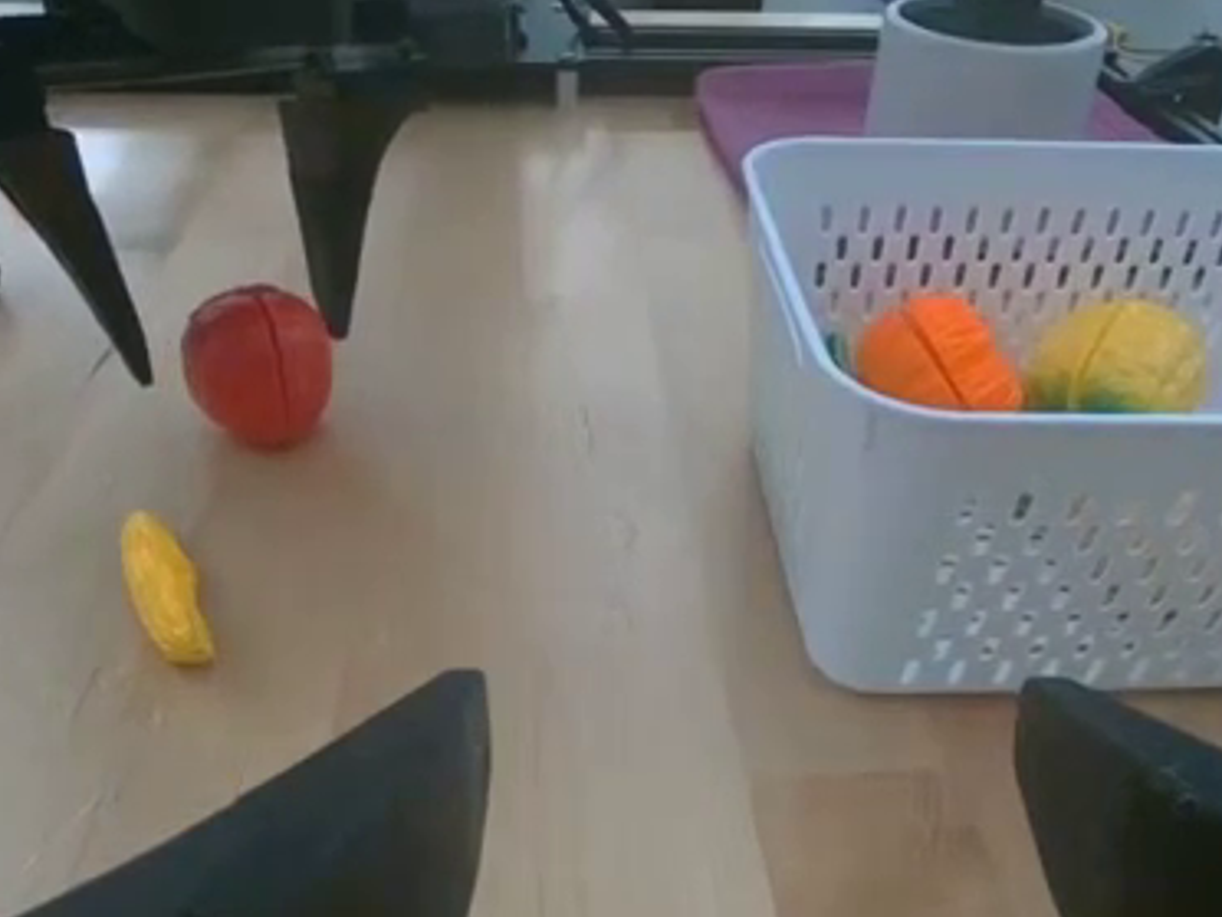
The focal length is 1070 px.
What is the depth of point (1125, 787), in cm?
8.6
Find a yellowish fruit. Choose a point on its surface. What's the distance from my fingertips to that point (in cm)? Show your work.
Where the fingertips would meet: at (746, 748), depth ≈ 10.9 cm
Yellowish fruit: at (1118, 359), depth ≈ 30.5 cm
Forward = object depth - fingertip depth = 30.5 - 10.9 = 19.6 cm
Right of the fingertips ≈ 12.6 cm
Down from the fingertips ≈ -7.8 cm
Total distance = √(forward² + right² + down²) = √(19.6² + 12.6² + (-7.8)²) = 24.6 cm
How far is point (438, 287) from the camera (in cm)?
42.7
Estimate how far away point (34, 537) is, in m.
0.299
